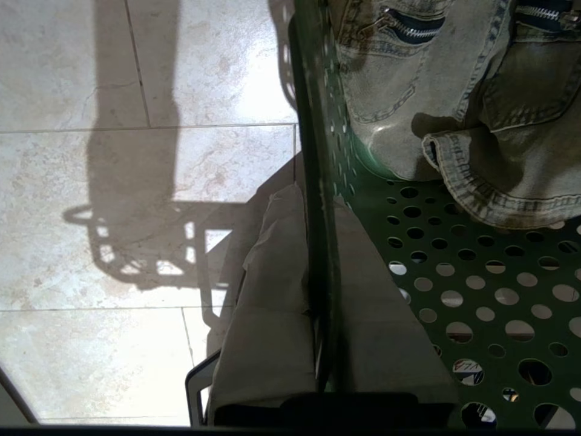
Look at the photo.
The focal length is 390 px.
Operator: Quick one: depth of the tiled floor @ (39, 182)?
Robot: around 59.3 cm
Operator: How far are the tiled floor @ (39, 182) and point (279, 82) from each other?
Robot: around 40.4 cm
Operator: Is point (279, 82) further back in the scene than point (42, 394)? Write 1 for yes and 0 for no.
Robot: 0
